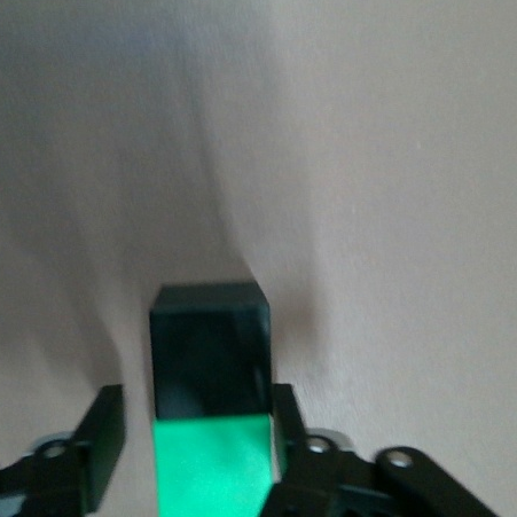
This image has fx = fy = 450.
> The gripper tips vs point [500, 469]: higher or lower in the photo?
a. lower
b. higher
b
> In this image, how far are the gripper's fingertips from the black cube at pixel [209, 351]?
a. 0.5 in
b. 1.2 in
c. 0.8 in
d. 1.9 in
d
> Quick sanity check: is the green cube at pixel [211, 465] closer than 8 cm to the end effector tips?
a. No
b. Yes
b
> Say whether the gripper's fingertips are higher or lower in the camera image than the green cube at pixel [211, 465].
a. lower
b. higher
b
